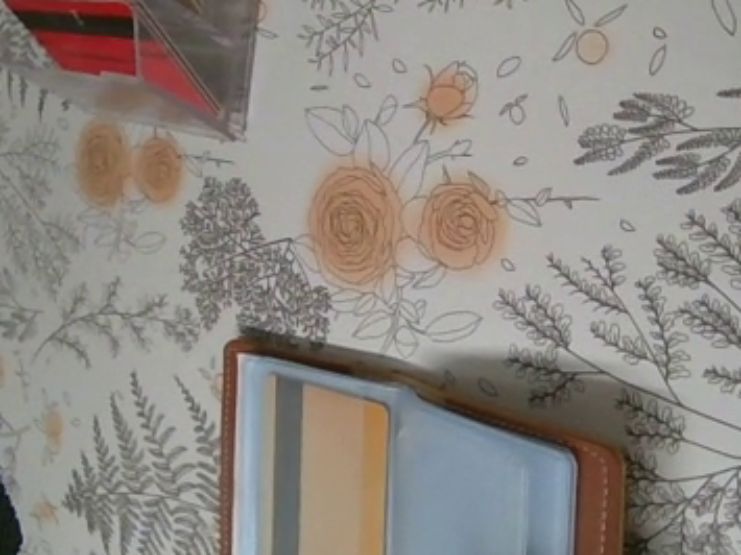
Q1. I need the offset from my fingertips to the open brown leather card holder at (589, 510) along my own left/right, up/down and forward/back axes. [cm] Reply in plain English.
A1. Go 5 centimeters to the right, 8 centimeters down and 8 centimeters forward.

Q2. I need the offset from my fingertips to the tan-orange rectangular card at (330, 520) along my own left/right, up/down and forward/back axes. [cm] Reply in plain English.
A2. Go 2 centimeters to the left, 14 centimeters down and 12 centimeters forward.

